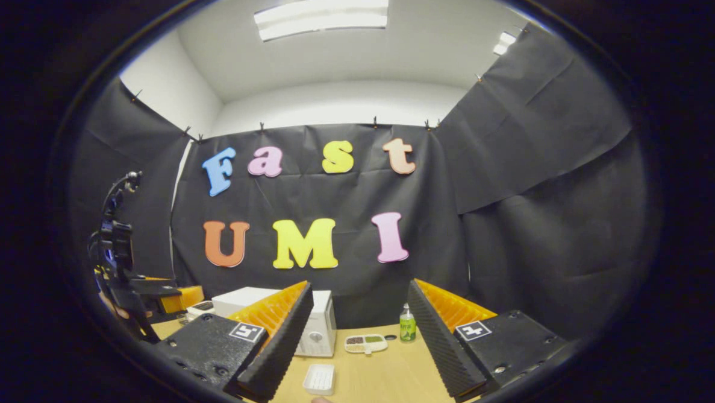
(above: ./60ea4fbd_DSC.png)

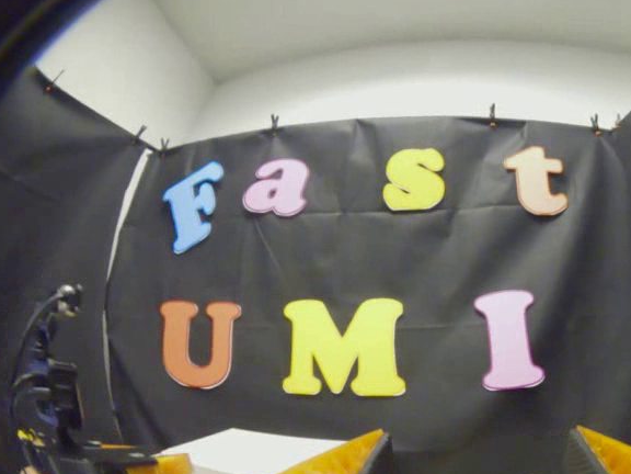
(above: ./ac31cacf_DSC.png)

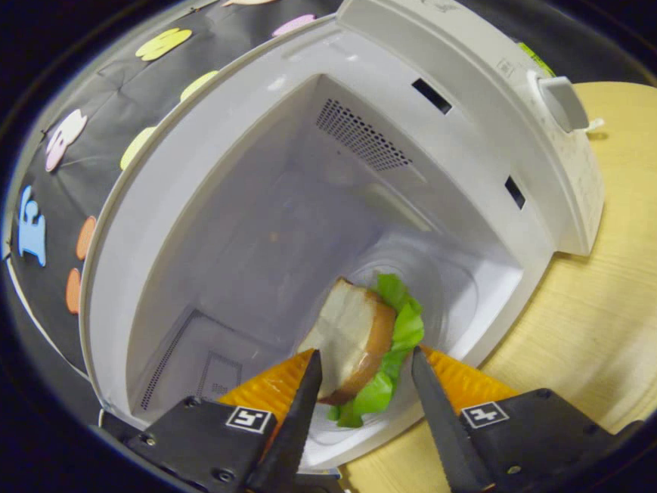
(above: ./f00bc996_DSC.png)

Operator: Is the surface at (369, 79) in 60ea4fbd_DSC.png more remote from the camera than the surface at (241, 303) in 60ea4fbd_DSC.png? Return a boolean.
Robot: True
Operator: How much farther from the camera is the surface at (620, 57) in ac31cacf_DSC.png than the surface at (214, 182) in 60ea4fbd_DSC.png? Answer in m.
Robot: 0.275 meters.
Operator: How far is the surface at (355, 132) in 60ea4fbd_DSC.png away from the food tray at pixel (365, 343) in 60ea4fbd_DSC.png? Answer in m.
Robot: 1.380 meters.
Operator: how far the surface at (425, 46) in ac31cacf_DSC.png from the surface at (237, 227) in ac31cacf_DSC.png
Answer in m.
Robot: 1.244 meters.
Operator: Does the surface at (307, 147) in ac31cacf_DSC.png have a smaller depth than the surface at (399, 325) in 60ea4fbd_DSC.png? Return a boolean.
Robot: False
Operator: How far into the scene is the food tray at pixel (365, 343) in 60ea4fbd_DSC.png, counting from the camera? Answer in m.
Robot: 0.562 meters.
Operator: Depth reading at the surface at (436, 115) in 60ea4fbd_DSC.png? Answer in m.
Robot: 1.590 meters.
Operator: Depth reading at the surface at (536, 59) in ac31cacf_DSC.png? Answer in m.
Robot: 1.313 meters.
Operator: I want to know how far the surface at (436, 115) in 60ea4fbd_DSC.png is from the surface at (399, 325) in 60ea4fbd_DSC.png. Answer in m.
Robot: 1.914 meters.
